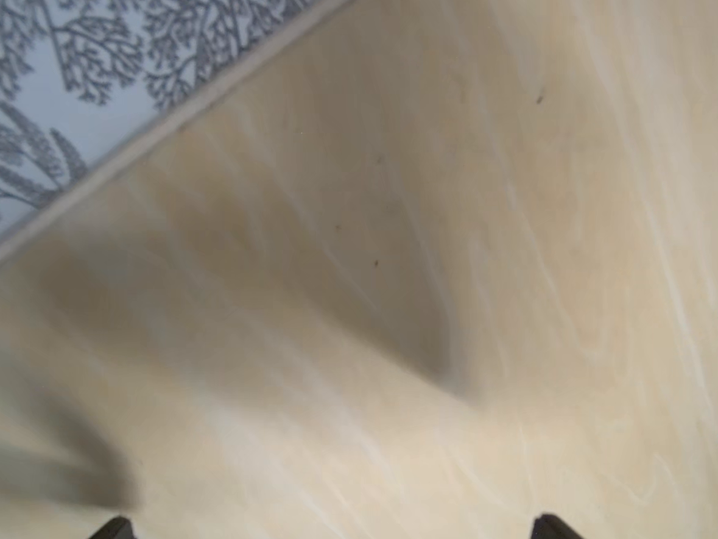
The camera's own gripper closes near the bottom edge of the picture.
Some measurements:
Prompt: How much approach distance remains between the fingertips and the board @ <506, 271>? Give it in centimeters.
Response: Close to 4.0 centimeters.

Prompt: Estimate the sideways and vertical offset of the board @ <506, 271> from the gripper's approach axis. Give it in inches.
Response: You'd move 1.9 inches to the right and 1.8 inches up.

